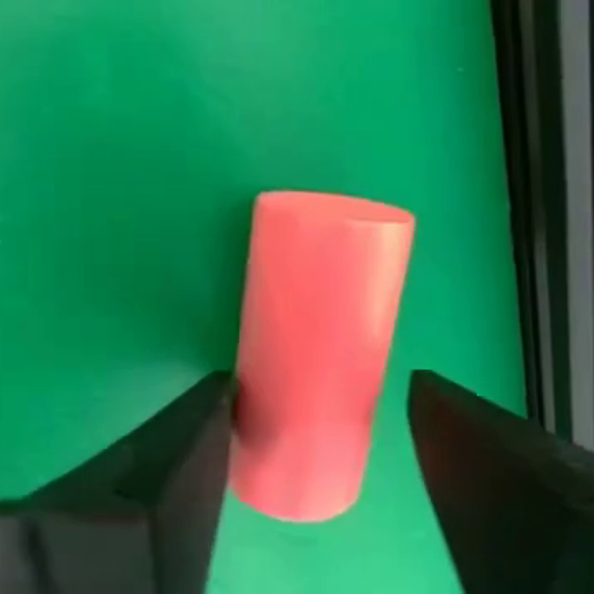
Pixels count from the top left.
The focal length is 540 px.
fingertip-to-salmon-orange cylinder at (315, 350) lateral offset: Left: 0.3 centimeters.
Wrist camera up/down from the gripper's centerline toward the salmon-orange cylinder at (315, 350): Up.
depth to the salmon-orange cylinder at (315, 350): 9.2 centimeters.
